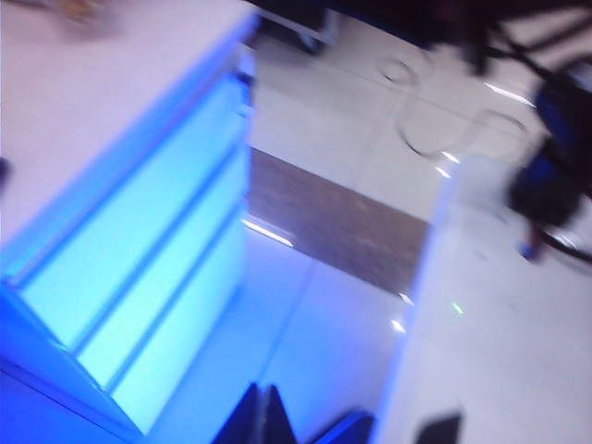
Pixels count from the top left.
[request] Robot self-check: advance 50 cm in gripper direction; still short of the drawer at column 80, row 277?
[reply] no
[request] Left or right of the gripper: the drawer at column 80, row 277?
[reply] left
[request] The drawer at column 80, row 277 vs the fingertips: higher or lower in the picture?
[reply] higher
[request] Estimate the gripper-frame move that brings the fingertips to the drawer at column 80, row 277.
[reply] 21.4 cm left / 17.0 cm down / 27.2 cm forward
